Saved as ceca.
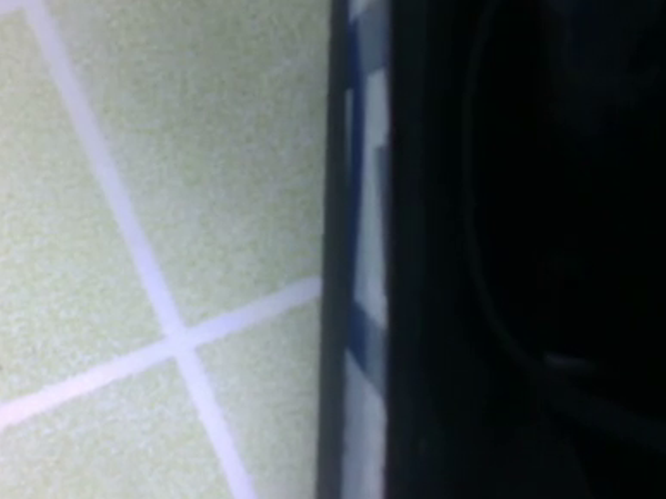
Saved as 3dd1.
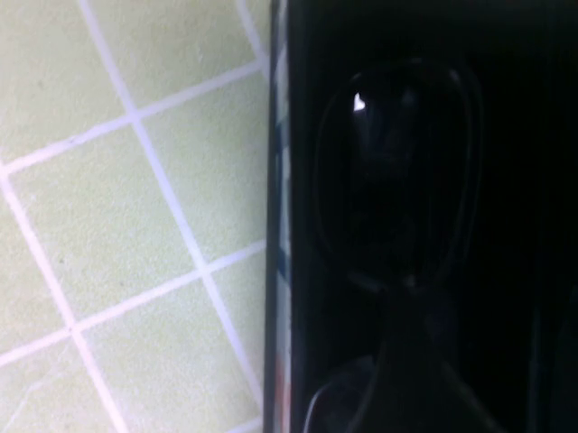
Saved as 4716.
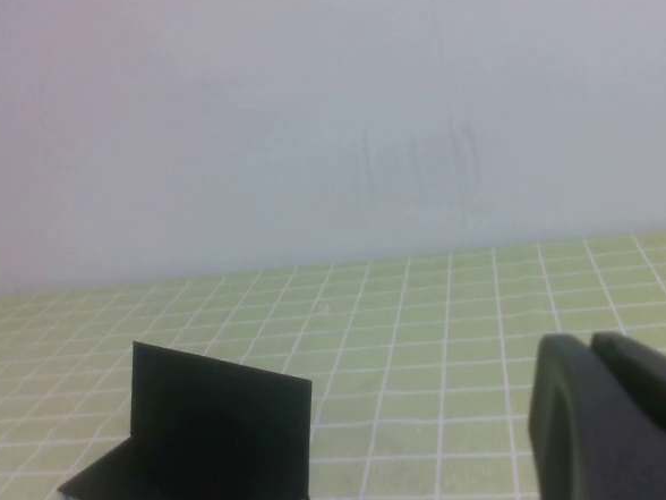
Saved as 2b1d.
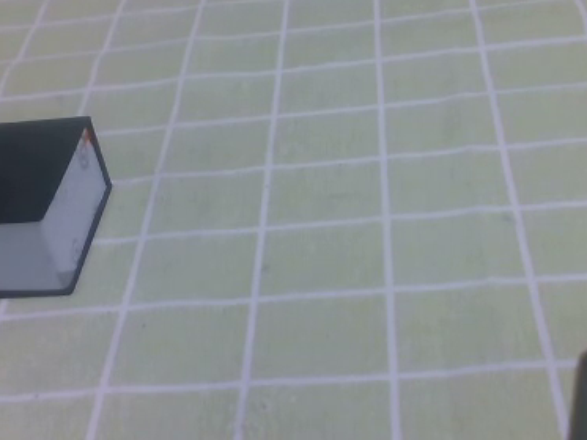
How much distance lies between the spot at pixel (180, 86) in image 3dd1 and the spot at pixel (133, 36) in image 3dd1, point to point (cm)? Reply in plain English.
Approximately 1.9 cm.
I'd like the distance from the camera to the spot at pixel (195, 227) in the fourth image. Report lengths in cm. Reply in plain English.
About 37.1 cm from the camera.
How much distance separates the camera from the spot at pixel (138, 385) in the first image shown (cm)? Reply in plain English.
Depth: 13.8 cm.
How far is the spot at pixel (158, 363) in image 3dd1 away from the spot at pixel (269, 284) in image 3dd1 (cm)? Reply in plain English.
Around 4.0 cm, point to point.
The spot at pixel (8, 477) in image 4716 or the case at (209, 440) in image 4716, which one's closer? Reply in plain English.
The case at (209, 440) in image 4716 is closest.
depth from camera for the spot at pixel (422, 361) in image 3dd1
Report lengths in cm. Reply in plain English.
8.0 cm, roughly.
